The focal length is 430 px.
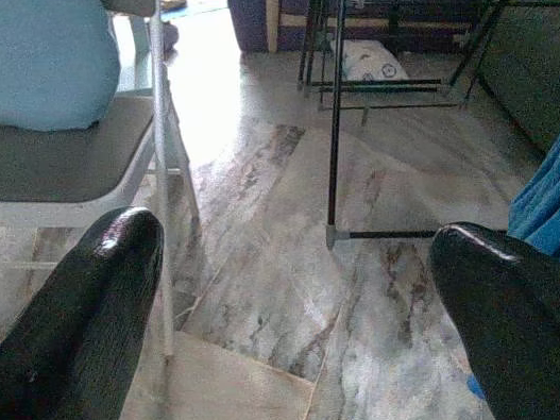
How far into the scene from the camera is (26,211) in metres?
0.609

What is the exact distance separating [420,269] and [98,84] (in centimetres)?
79.1

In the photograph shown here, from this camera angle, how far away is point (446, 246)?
98 millimetres

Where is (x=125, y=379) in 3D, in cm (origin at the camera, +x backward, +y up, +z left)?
(-8.2, -3.2, 2.9)

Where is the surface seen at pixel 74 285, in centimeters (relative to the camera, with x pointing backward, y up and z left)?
(-6.8, -1.2, 3.3)

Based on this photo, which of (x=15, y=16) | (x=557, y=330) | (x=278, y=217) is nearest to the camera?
(x=557, y=330)

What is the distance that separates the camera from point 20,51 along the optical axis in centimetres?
68.3

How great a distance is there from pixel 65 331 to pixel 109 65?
0.751m

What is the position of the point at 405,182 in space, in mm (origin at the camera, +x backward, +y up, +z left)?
(-1248, 79, -361)

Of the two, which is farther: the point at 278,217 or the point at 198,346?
the point at 278,217

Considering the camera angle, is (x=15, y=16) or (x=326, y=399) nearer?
(x=15, y=16)

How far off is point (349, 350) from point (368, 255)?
0.259m

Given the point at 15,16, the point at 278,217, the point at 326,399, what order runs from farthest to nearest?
the point at 278,217 → the point at 326,399 → the point at 15,16

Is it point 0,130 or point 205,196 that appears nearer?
point 0,130

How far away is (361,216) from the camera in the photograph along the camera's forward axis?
3.768 ft

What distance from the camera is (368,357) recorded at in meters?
0.866

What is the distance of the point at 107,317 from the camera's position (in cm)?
7.0

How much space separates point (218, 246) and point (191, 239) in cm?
7.2

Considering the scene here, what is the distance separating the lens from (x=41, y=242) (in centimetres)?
105.9

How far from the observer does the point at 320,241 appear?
1084mm

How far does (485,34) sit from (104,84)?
1196 millimetres

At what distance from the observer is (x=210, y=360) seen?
855mm

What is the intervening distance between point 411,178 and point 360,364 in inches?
23.98
